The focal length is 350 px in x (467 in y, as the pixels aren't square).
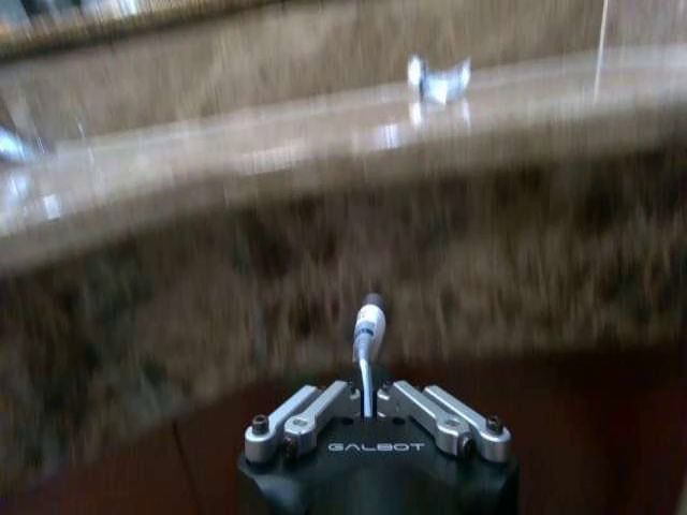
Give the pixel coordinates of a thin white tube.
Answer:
(367, 327)

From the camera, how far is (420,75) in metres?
0.578
